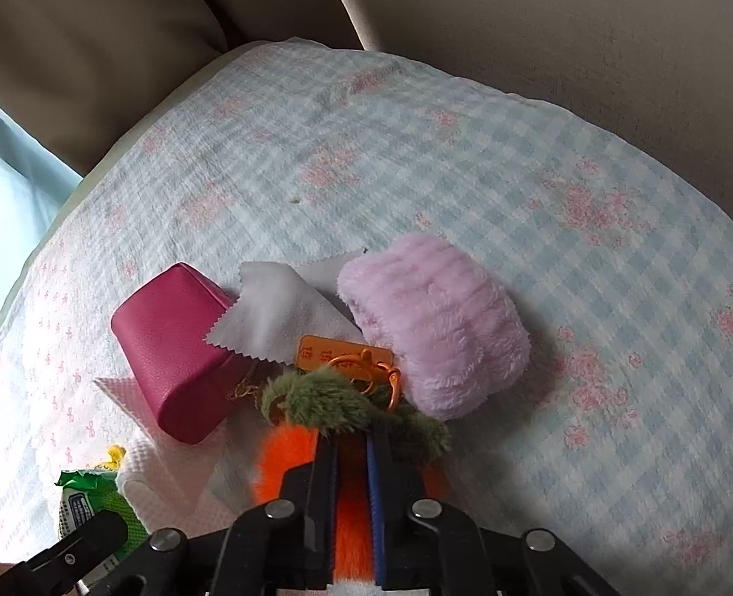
| the spot at pixel (131, 284) distance from viewpoint | 0.280 m |
| estimated depth of the spot at pixel (60, 375) | 0.273 m |
| true distance the spot at pixel (113, 417) to the spot at pixel (286, 150) | 0.250 m |
| range to the spot at pixel (286, 150) | 0.274 m |
| the spot at pixel (61, 436) range from camera | 0.242 m |
| range to the spot at pixel (251, 210) | 0.257 m |
| real distance the spot at pixel (251, 210) to the spot at pixel (131, 284) | 0.134 m |
